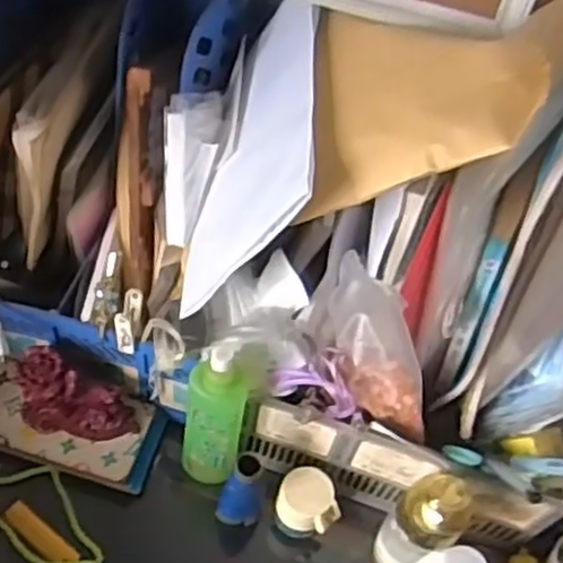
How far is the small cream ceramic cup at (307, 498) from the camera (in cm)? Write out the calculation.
Edges: (306, 466), (306, 538)
Actual span ≈ 6.0 cm
Span in pixels = 538 − 466 = 72 px
Focal length ≈ 830 px
Depth = focal length × actual span / span in pixels = 830 × 6.0 / 72 = 69.2 cm
